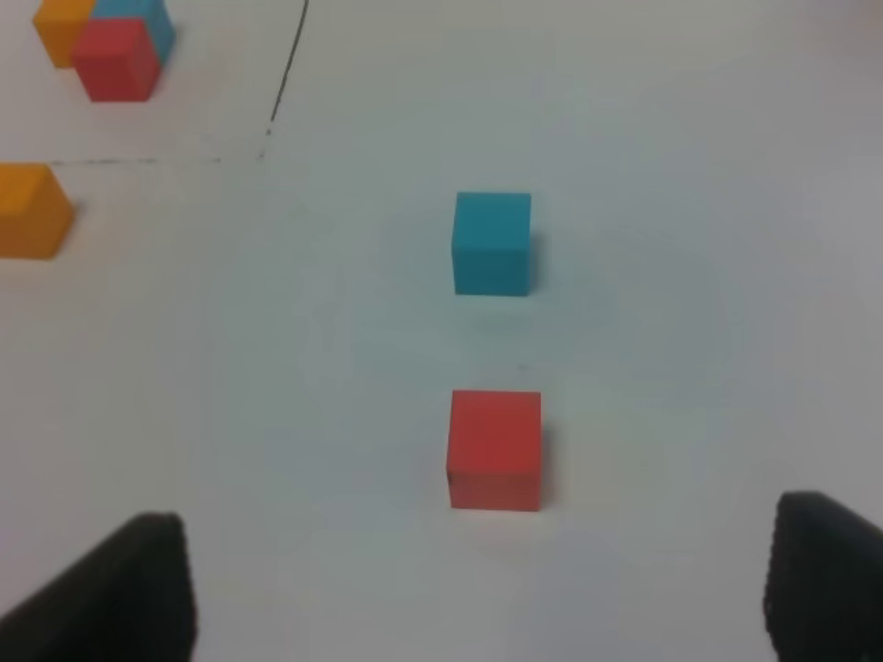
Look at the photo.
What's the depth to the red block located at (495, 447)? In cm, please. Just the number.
35.7
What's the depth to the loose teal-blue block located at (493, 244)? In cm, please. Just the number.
42.9
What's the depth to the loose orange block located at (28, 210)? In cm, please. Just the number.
47.2
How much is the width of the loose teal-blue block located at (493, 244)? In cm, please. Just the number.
4.1
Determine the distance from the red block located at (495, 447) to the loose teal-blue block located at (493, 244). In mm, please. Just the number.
119
